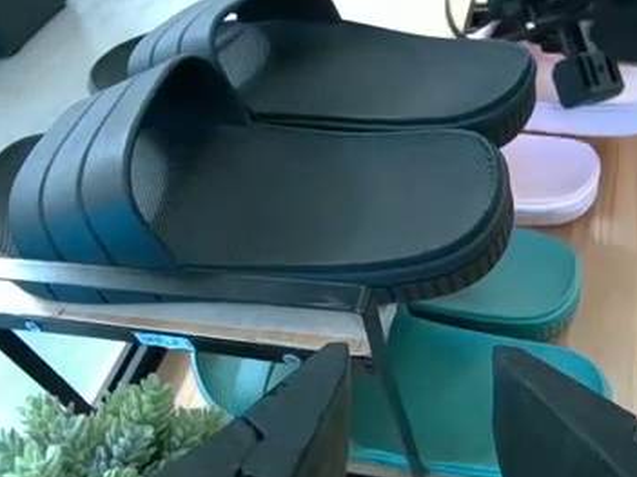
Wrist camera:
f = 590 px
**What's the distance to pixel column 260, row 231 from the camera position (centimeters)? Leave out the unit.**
23.0

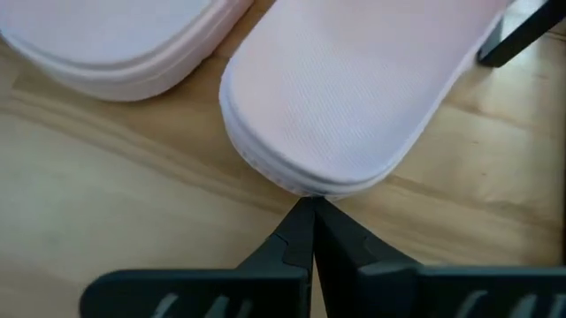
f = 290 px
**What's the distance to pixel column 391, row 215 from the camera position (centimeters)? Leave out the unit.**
13.2

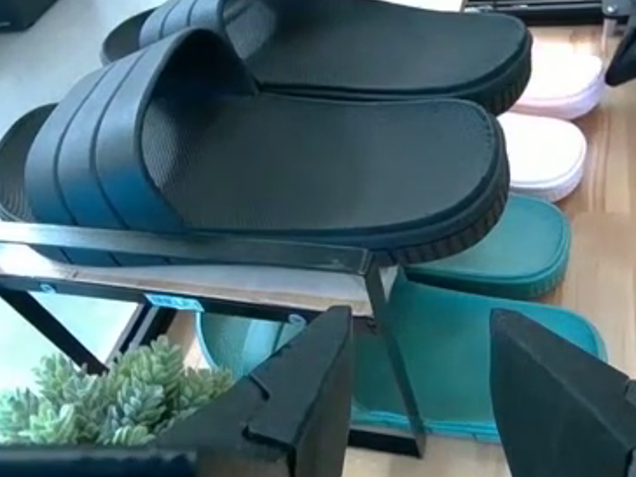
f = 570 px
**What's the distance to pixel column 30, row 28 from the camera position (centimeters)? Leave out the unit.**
349.0

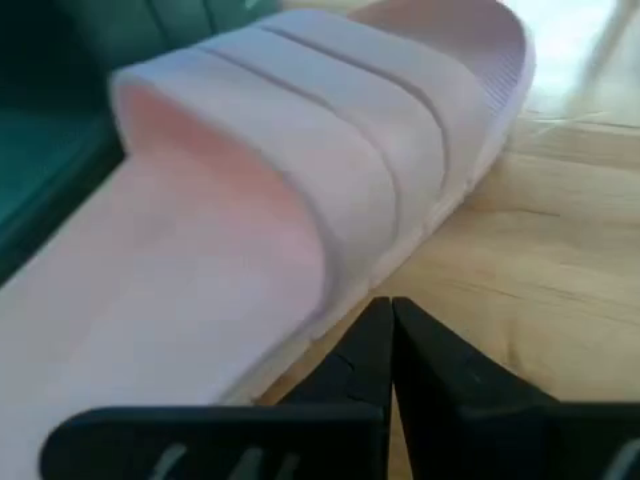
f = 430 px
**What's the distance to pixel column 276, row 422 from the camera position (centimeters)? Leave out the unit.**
3.4

